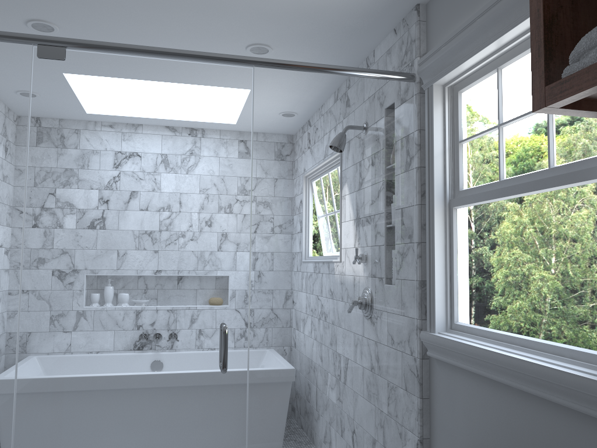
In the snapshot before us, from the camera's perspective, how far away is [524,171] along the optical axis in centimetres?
1310

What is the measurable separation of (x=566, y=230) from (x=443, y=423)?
1171 cm

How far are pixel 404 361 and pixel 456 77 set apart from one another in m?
3.24

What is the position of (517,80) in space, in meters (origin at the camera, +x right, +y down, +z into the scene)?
(5.79, -3.80, 13.68)

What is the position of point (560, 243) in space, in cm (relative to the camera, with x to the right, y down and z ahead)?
(619, 46, 1222)

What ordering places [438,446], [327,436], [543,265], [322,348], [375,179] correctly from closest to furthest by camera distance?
[438,446], [327,436], [322,348], [375,179], [543,265]

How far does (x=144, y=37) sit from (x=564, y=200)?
1210 cm

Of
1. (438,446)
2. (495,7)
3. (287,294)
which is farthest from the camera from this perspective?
(287,294)

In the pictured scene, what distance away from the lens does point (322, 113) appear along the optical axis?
702 centimetres

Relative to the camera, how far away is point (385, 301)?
201 inches

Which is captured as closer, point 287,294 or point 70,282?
point 70,282

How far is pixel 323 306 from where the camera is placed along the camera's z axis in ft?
18.7

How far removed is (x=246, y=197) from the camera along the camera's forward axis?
688cm

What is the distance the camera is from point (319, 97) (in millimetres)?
6970

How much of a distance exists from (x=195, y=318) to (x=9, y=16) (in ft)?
13.2

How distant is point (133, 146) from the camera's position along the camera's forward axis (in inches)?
267

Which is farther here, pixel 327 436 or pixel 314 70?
pixel 327 436

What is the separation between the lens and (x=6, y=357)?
211 inches

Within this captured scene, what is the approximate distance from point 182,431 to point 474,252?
33.3 ft

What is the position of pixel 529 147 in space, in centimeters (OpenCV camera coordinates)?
(588, -195, 1318)

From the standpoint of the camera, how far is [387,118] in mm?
6262

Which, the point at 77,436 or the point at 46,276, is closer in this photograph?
the point at 77,436

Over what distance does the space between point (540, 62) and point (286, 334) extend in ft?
18.0
